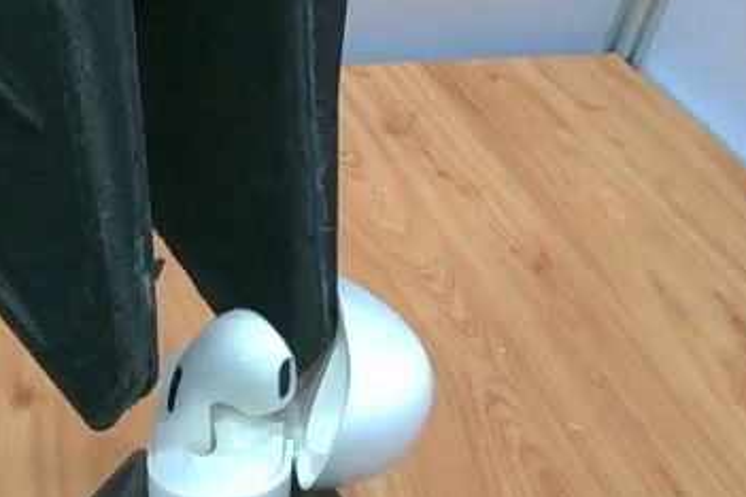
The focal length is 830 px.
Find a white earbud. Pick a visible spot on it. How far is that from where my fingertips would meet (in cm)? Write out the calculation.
Where the fingertips would meet: pixel (225, 475), depth ~ 14.9 cm
White earbud: pixel (236, 423), depth ~ 11.6 cm
Ahead = object depth - fingertip depth = 11.6 - 14.9 = -3.3 cm
Right of the fingertips ~ 0.3 cm
Down from the fingertips ~ -1.1 cm
Distance = sqrt(ahead**2 + right**2 + down**2) = sqrt((-3.3)**2 + 0.3**2 + (-1.1)**2) = 3.5 cm
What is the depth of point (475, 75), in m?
0.749
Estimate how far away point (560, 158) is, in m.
0.664
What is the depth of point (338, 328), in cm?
11.9
